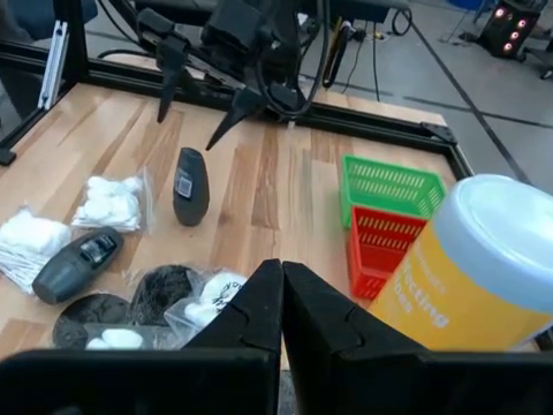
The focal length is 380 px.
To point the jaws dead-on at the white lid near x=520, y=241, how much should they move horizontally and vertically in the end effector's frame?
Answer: Right by 6 in and down by 2 in.
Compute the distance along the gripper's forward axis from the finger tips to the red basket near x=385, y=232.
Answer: 14 in.
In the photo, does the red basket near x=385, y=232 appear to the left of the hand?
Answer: No.
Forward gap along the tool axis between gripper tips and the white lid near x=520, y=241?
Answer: 5 in.
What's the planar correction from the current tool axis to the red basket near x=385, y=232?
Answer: Right by 7 in and down by 6 in.
